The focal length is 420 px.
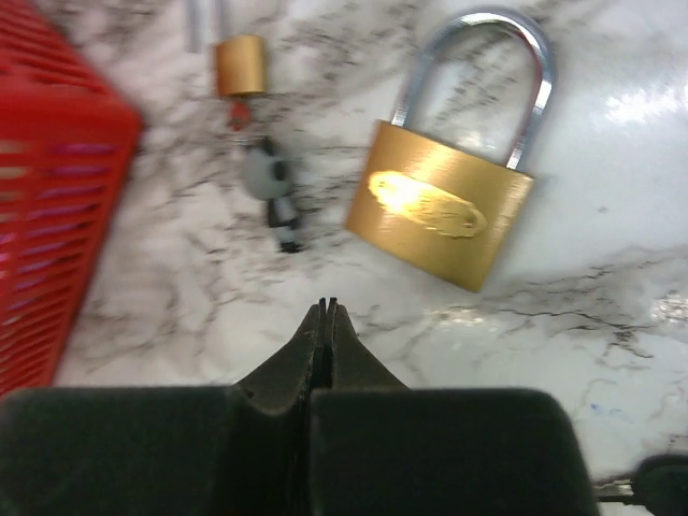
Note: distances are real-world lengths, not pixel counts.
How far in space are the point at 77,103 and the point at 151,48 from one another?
0.195 feet

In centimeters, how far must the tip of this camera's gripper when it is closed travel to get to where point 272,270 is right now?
9.4

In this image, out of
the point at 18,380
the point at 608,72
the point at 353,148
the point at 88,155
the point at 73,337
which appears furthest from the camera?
the point at 73,337

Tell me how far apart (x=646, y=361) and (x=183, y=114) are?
25.6 centimetres

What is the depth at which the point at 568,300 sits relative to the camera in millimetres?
167

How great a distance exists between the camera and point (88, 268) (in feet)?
1.002

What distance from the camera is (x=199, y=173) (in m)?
0.246

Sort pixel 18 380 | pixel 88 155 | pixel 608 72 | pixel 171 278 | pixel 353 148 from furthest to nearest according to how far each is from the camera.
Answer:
pixel 18 380
pixel 171 278
pixel 88 155
pixel 353 148
pixel 608 72

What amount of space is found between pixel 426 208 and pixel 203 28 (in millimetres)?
158

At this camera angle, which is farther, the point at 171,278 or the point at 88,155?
the point at 171,278

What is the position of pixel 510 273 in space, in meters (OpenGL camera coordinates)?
(0.068, -0.006, -0.176)

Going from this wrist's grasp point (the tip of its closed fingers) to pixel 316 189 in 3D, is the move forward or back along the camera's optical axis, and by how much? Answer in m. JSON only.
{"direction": "forward", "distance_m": 0.062}

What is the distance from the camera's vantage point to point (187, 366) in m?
0.286

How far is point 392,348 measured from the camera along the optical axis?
209 millimetres

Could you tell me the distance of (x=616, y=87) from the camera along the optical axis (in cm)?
14.6

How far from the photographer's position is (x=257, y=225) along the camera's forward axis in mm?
233

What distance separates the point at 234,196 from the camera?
0.236 m

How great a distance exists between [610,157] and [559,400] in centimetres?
10.0

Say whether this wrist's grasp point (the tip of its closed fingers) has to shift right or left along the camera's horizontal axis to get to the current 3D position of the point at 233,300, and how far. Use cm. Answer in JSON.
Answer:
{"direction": "left", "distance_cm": 6.2}

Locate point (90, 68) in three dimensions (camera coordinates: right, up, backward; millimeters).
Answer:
(-165, 124, -269)

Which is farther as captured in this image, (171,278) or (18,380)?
(18,380)

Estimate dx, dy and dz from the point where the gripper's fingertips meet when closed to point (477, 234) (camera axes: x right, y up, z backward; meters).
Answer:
(0.056, 0.029, -0.013)

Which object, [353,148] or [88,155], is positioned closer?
[353,148]

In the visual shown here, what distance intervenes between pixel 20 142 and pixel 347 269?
164 millimetres

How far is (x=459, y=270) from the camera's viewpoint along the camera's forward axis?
168 mm

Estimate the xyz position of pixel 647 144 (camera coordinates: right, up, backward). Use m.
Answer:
(0.105, 0.040, -0.145)

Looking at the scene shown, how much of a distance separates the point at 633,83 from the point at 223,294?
223mm
